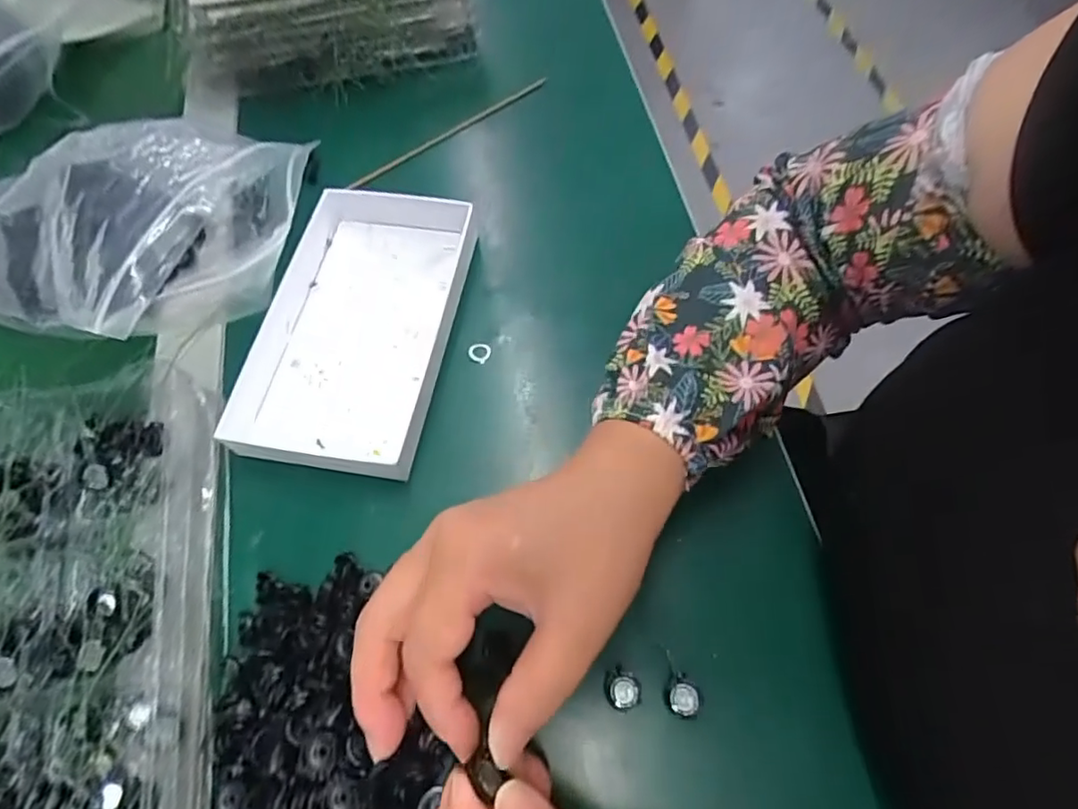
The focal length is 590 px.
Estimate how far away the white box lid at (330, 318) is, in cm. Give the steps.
Endpoints: (387, 192), (309, 467)
Physical span ≈ 16.9 cm
Span in pixels = √((387 - 309)² + (467 - 192)²) = 286 px
Distance = focal length · physical span / span in pixels = 590 · 16.9 / 286 = 34.9 cm
